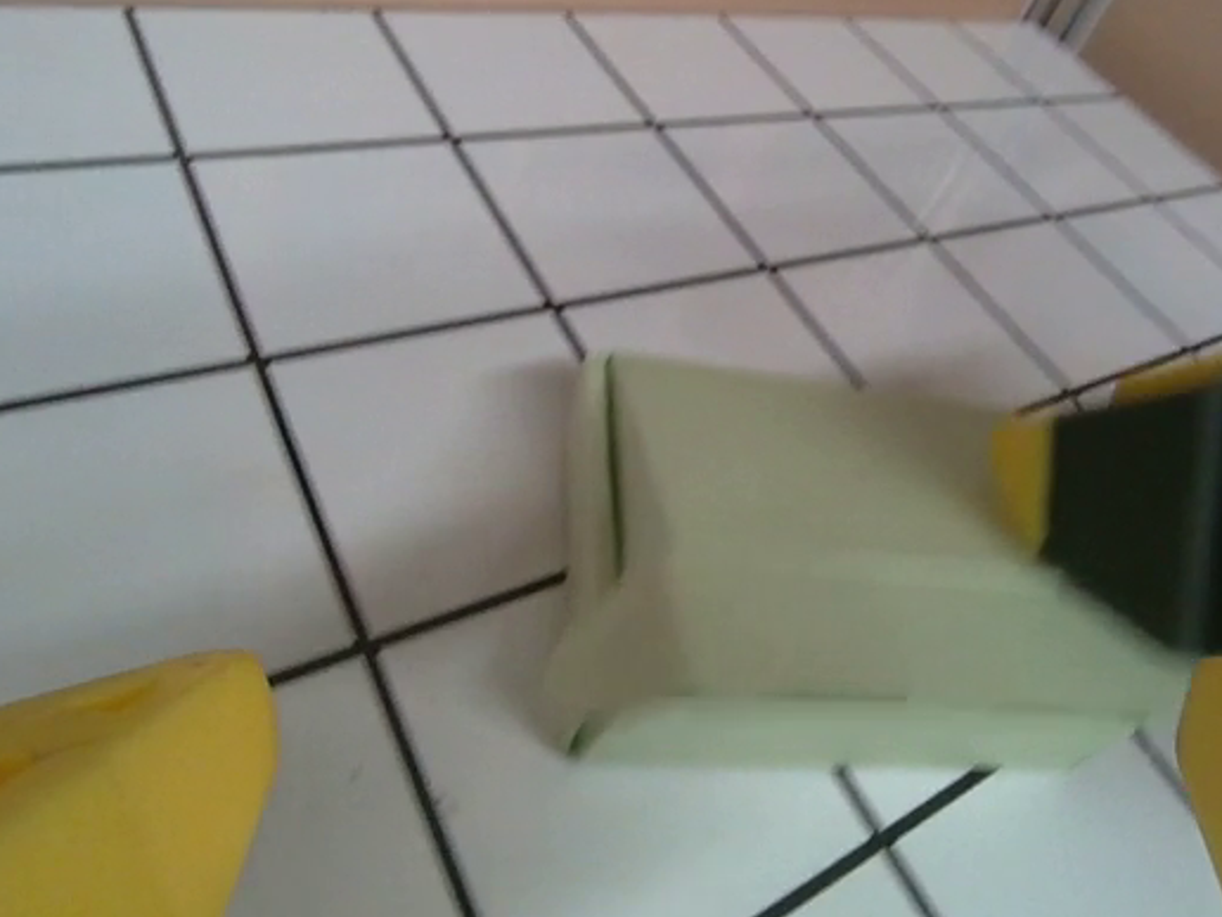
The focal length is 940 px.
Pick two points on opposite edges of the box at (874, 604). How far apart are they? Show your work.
Physical span ≈ 10.3 cm
Opposite edges: (859, 762), (896, 394)
Span in the image = √((896 - 859)² + (762 - 394)²) = 370 px
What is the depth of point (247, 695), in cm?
9.0
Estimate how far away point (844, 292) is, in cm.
39.9
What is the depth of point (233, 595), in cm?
23.3
